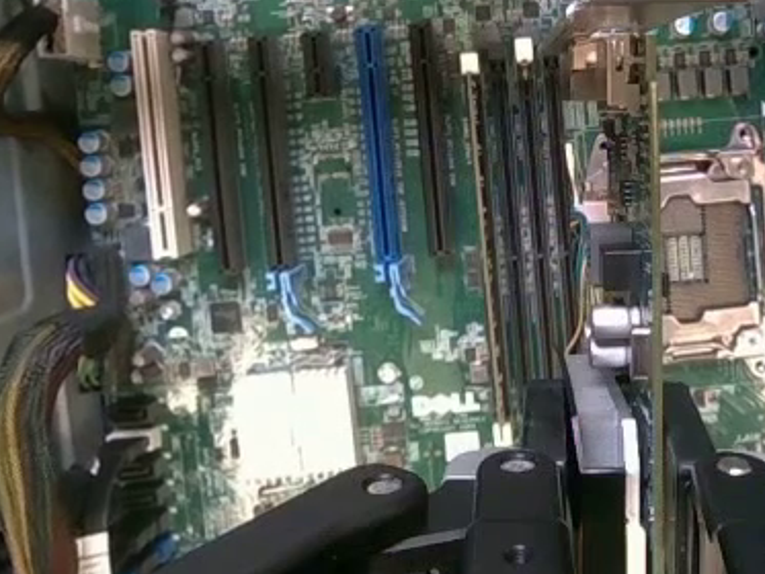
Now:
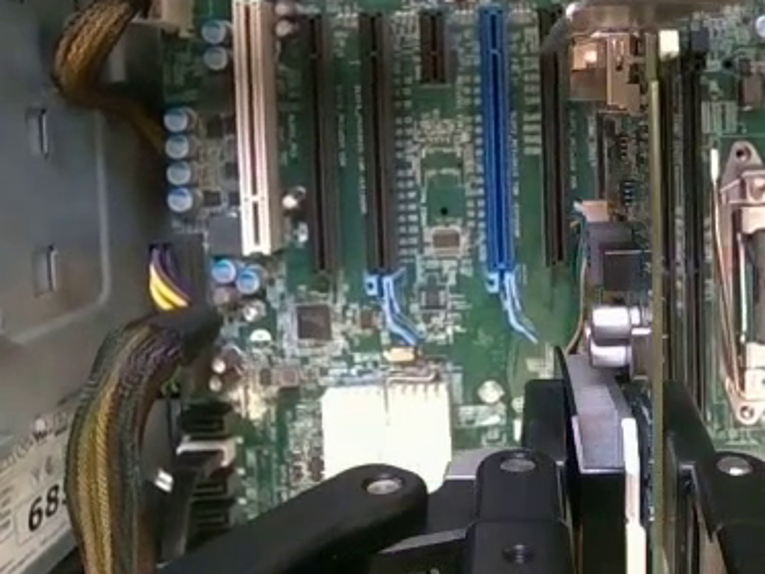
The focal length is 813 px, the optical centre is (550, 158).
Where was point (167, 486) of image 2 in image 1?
[95, 471]
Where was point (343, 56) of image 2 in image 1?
[238, 76]
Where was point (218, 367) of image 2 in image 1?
[138, 362]
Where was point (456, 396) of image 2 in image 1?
[357, 378]
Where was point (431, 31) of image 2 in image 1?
[312, 51]
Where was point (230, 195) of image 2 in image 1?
[142, 207]
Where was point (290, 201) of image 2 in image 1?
[194, 210]
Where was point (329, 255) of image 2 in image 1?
[232, 256]
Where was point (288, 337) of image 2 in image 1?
[203, 332]
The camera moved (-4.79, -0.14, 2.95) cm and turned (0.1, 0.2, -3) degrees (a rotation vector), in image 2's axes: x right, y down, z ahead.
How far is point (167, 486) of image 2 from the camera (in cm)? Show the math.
Same point in image 1: (95, 471)
Lens distortion: small
Corrected for the turn = (95, 471) rotated by (-0.1, -0.2, 3) degrees = (75, 449)
Parallax in x = 75 − 167 = -92 px
Pixels from centre = 75 − 550 = -475 px
Depth = (focal length × move right − pixels from centre × move ahead) / parallax = (813 × (-4.79) − (-475) × 2.95) / (-92) = (-3894.27 − (-1401.25)) / (-92) = -2493.02 / (-92) = 27.1 cm
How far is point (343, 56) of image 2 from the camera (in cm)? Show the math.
Same point in image 1: (238, 76)
Lens distortion: small
Corrected for the turn = (238, 76) rotated by (-0.1, -0.2, 3) degrees = (239, 61)
Parallax in x = 239 − 343 = -104 px
Pixels from centre = 239 − 550 = -311 px
Depth = (focal length × move right − pixels from centre × move ahead) / parallax = (813 × (-4.79) − (-311) × 2.95) / (-104) = (-3894.27 − (-917.45)) / (-104) = -2976.82 / (-104) = 28.6 cm
